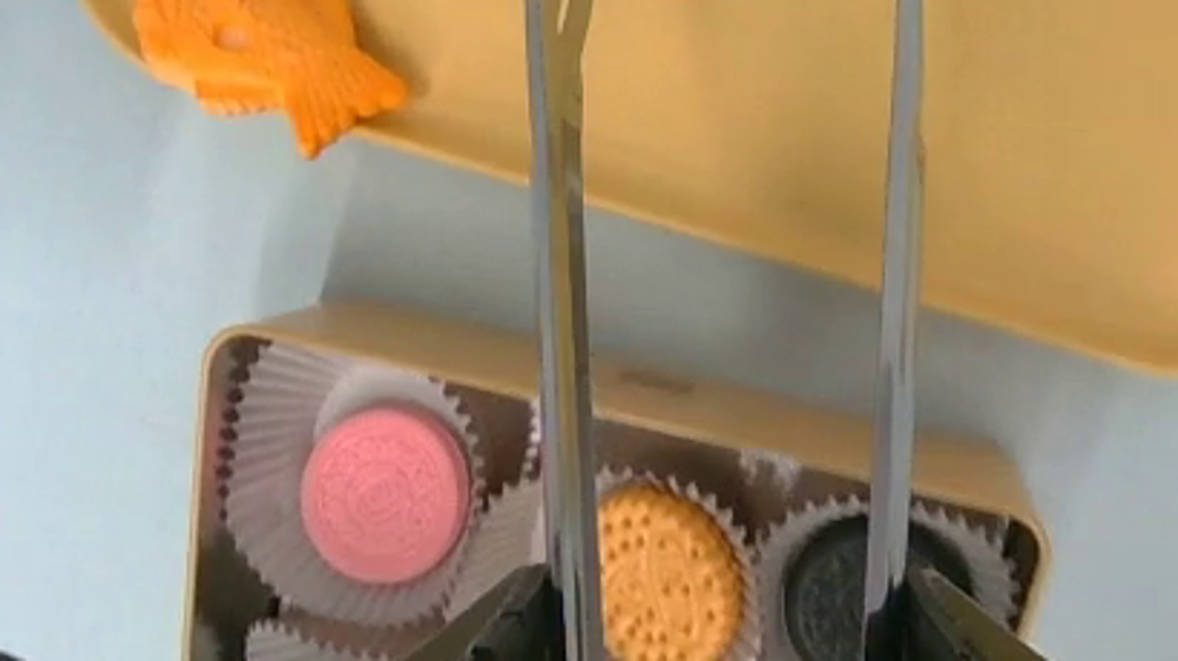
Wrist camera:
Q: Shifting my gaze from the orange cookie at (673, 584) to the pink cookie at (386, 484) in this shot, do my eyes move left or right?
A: Left
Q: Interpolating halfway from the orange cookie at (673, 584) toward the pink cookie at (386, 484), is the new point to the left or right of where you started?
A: Left
